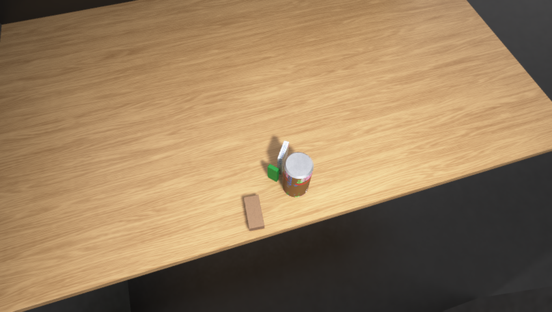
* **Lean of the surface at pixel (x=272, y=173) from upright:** 1 degree
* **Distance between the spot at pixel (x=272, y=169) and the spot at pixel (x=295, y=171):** 8.3 centimeters
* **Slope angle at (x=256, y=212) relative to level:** 0 degrees
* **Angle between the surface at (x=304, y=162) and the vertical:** 90 degrees
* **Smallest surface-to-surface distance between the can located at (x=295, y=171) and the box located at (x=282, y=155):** 1.2 centimeters
